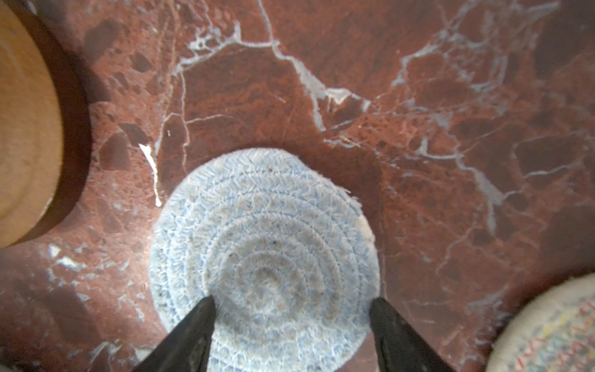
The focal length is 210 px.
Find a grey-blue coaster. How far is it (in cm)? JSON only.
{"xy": [263, 232], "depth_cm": 9.1}
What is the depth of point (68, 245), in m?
0.10
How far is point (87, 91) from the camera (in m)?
0.09
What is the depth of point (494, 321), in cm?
10.0
